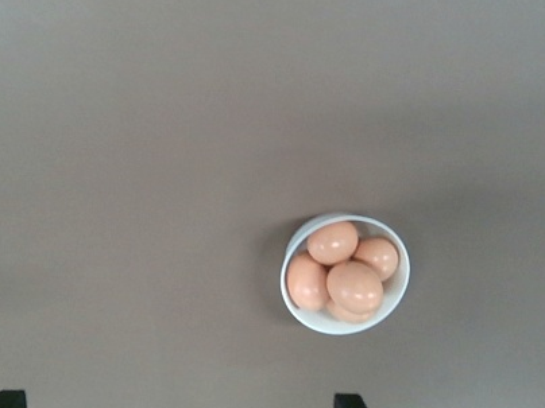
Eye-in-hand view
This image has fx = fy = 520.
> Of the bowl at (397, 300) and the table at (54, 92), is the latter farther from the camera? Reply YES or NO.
NO
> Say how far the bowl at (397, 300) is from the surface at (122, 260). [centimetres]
approximately 26.4 cm
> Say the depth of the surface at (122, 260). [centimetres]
approximately 49.2 cm
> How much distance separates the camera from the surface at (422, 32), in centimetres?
approximately 46.7 cm
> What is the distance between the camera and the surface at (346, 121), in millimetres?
approximately 482 mm
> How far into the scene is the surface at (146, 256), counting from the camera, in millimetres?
approximately 494 mm
